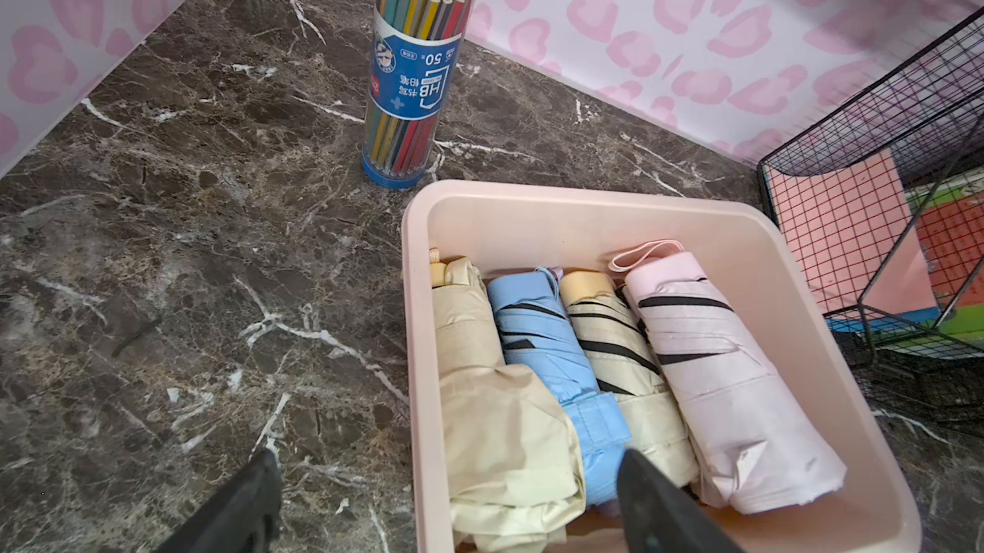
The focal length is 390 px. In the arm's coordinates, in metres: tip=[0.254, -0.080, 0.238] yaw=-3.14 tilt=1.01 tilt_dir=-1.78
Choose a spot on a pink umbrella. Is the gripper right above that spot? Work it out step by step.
Pink umbrella: at (710, 359)
Spot straight below the gripper: (349, 476)
Gap right in the picture ≈ 0.214 m
Gap up in the picture ≈ 0.063 m
Picture right, in the arm's axes = (cos(yaw), sin(yaw)) = (cos(-3.14), sin(-3.14)) = (-1.000, -0.002)
Picture up, in the arm's axes = (-sin(yaw), cos(yaw)) = (0.002, -1.000)
Move = gap right × picture right + gap up × picture up = 0.214 × (-1.000, -0.002) + 0.063 × (0.002, -1.000) = (-0.214, -0.063) m
Target = tip + move = (0.254, -0.080) + (-0.214, -0.063) = (0.040, -0.143) m
Length of the move = √((-0.214)² + (-0.063)²) = 0.223 m
Lined up (within 0.02 m)? 0.223 ≥ 0.02, so no
